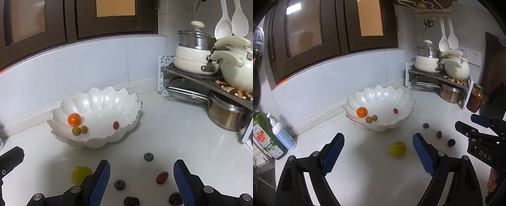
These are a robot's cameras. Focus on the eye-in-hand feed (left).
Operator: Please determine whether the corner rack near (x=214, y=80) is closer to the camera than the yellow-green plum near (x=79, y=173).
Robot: nope
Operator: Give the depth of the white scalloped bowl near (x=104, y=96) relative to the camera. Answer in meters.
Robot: around 0.515 m
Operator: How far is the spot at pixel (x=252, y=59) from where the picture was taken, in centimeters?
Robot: around 24.6 cm
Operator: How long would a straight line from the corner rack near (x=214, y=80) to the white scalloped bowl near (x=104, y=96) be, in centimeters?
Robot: around 39.2 cm
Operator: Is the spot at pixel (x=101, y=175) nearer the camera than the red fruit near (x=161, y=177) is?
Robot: yep
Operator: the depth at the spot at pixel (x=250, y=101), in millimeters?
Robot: around 261 mm
